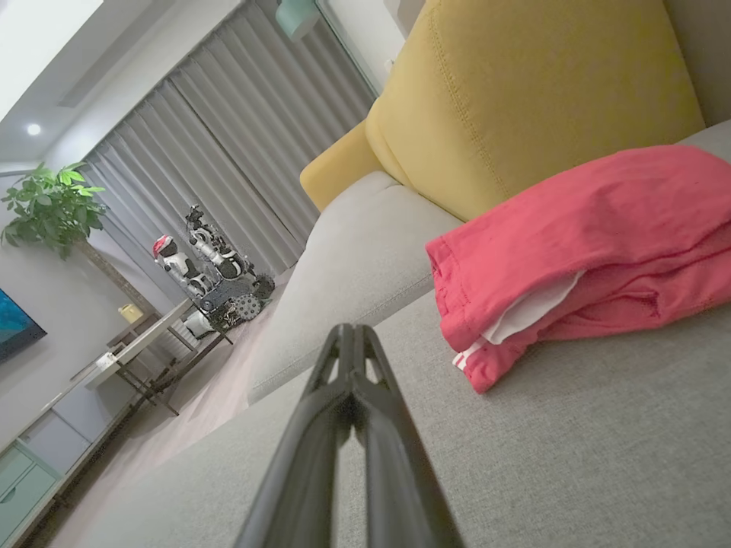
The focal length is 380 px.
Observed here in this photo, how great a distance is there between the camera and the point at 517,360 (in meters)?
0.268

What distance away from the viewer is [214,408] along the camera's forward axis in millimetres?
1765

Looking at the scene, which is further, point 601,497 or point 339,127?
point 339,127

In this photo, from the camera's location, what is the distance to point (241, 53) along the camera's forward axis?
3388 millimetres

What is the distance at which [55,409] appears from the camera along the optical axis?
2015mm

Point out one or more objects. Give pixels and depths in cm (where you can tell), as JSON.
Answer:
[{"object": "low table", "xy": [135, 348]}, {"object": "plant", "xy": [55, 209], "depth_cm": 285.4}]

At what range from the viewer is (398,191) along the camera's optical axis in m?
1.408

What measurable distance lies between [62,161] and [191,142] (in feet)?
4.193

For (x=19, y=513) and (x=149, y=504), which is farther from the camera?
(x=19, y=513)

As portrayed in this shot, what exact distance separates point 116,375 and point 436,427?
2893 millimetres

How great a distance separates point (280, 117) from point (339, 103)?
552mm

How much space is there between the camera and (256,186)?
370.3 centimetres

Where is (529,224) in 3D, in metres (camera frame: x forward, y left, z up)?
(0.275, -0.116, 0.035)

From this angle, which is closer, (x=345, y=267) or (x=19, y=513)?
(x=345, y=267)

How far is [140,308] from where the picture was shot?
122.02 inches

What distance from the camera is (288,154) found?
362.6cm

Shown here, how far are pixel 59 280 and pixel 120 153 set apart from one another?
1401 mm

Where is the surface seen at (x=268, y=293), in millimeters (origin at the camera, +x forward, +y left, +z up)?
(3235, 844, -170)
